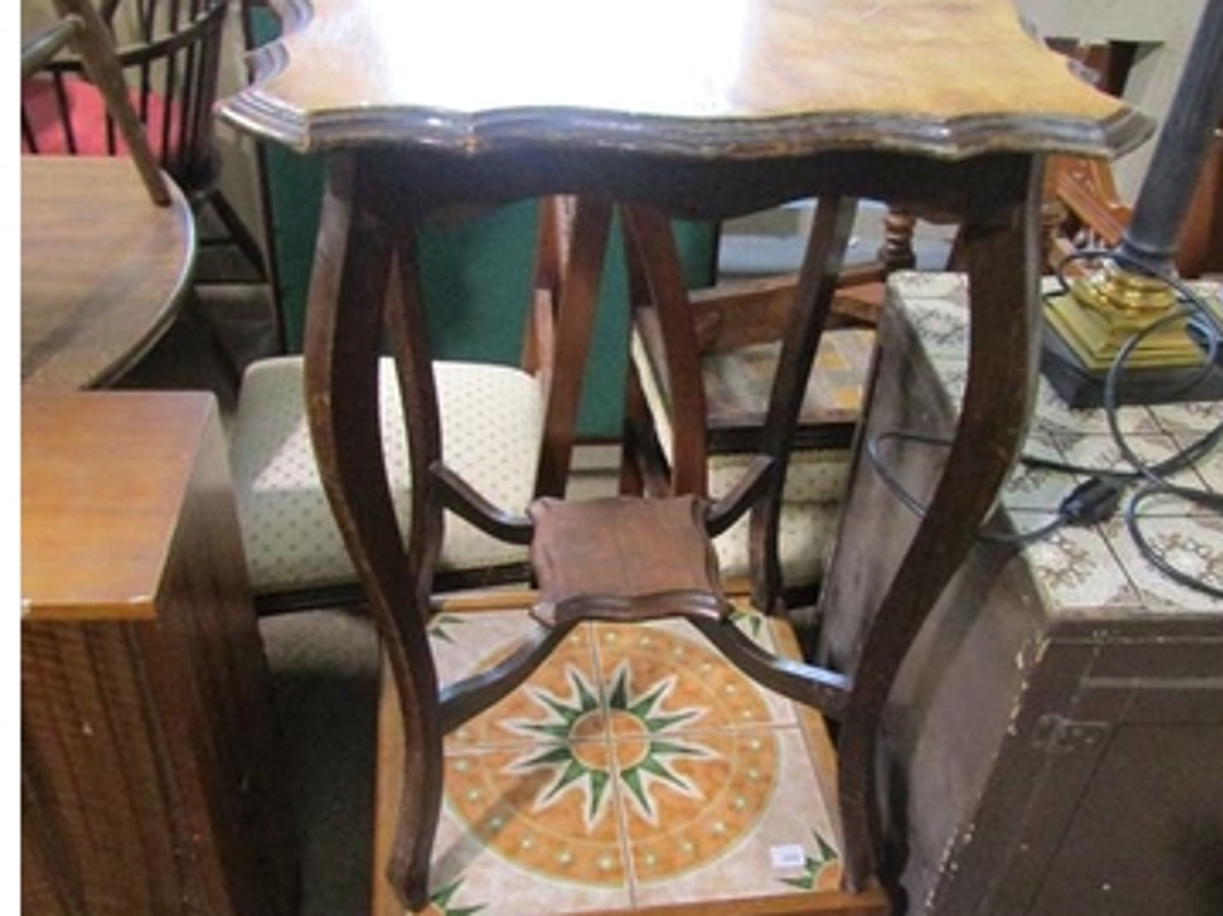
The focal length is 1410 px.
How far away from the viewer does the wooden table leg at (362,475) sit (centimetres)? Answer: 106.3 centimeters.
